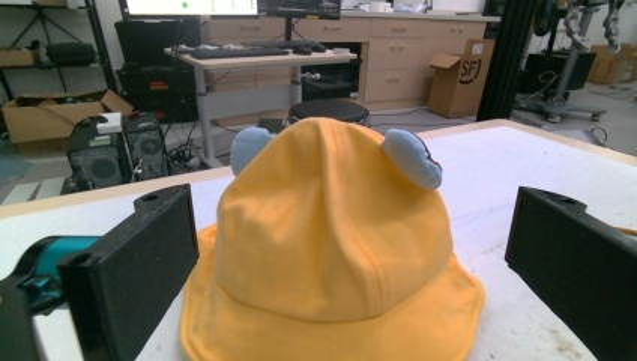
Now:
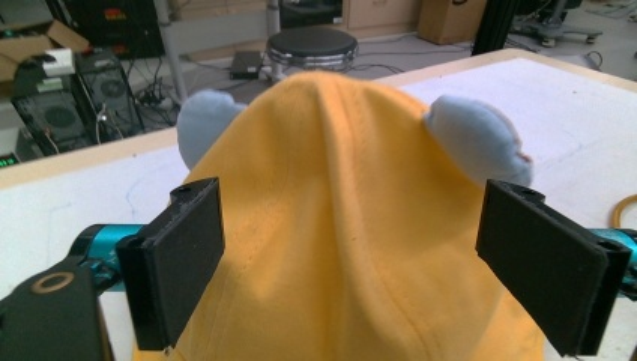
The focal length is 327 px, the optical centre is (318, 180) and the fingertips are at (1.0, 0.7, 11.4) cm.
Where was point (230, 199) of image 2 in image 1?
[262, 190]
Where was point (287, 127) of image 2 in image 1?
[300, 146]
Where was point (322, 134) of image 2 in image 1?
[320, 150]
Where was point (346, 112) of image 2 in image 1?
[334, 137]
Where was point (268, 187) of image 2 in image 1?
[286, 184]
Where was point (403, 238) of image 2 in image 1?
[369, 215]
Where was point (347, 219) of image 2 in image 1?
[332, 196]
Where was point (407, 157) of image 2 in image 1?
[372, 166]
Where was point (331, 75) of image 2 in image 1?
[328, 119]
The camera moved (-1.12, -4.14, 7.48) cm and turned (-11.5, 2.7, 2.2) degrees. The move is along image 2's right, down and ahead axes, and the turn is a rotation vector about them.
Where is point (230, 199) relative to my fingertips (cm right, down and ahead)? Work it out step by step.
Same point in image 1: (262, 190)
Lens distortion: small
Without the rotation = (262, 190) rotated by (11.5, -2.7, -2.2) degrees = (244, 126)
Shift in y = 126 − 199 = -73 px
Pixels from centre = 126 − 180 = -54 px
Depth = (focal length × move down − pixels from centre × move ahead) ÷ shift = (327 × (-4.14) − (-54) × 7.48) ÷ (-73) = (-1353.78 − (-403.92)) ÷ (-73) = -949.86 ÷ (-73) = 13.0 cm
Right of the camera = (x − centre x) × depth ÷ focal length = (230 − 318) × 13.0 ÷ 327 = -3.5 cm
Down from the camera = (y − centre y) × depth ÷ focal length = (199 − 180) × 13.0 ÷ 327 = 0.8 cm
Offset = (right, down, depth) − fingertips = (-3.5, 0.8, 13.0) − (1.0, 0.7, 11.4) = (-4.5, 0.1, 1.6) cm
Between the fingers? no
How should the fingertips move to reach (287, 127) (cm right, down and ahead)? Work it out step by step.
Same point in image 1: (300, 146)
Lens distortion: small
Without the rotation = (300, 146) rotated by (11.5, -2.7, -2.2) degrees = (281, 78)
Shift in y = 78 − 127 = -49 px
Pixels from centre = 78 − 180 = -102 px
Depth = (focal length × move down − pixels from centre × move ahead) ÷ shift = (327 × (-4.14) − (-102) × 7.48) ÷ (-49) = (-1353.78 − (-762.96)) ÷ (-49) = -590.82 ÷ (-49) = 12.1 cm
Right of the camera = (x − centre x) × depth ÷ focal length = (287 − 318) × 12.1 ÷ 327 = -1.1 cm
Down from the camera = (y − centre y) × depth ÷ focal length = (127 − 180) × 12.1 ÷ 327 = -2.0 cm
Offset = (right, down, depth) − fingertips = (-1.1, -2.0, 12.1) − (1.0, 0.7, 11.4) = (-2.1, -2.7, 0.7) cm
Between the fingers? no
